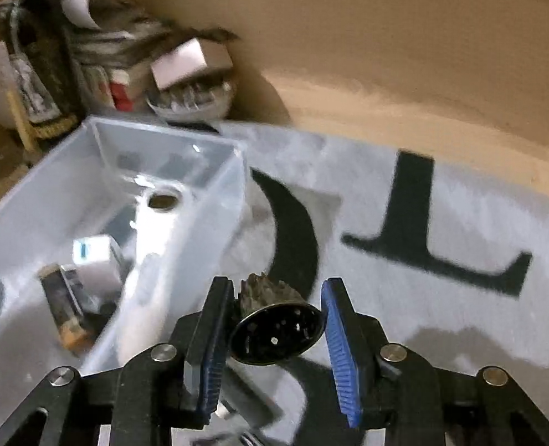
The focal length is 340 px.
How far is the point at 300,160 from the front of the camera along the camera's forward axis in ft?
1.130

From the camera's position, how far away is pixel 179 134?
9.93 inches

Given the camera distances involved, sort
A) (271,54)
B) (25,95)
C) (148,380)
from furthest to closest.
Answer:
(271,54)
(25,95)
(148,380)

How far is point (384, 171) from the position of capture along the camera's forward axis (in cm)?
33.0

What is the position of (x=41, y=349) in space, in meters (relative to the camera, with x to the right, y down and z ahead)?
(-0.172, 0.096, 0.198)

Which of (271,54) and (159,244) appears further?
(271,54)

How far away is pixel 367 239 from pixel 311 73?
22.1 cm

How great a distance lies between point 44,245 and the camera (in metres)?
0.252

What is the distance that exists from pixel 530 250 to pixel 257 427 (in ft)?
0.893

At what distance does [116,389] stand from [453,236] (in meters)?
0.283

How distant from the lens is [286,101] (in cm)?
41.6

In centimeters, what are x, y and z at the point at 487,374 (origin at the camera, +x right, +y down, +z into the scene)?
(5.0, 3.7, 6.4)

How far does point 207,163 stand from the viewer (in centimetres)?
26.5

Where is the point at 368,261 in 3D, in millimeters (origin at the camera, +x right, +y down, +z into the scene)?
(73, 31, 259)

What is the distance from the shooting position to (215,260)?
261 millimetres

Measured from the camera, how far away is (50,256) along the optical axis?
0.257 metres

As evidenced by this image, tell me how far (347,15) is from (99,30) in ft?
0.961

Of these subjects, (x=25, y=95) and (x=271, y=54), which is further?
(x=271, y=54)

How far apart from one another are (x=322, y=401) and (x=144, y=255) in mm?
156

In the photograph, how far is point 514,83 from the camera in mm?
286

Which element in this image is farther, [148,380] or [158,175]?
[158,175]

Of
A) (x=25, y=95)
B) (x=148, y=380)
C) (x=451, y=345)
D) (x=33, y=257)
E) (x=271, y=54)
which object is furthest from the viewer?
(x=271, y=54)

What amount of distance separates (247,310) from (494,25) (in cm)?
36.4
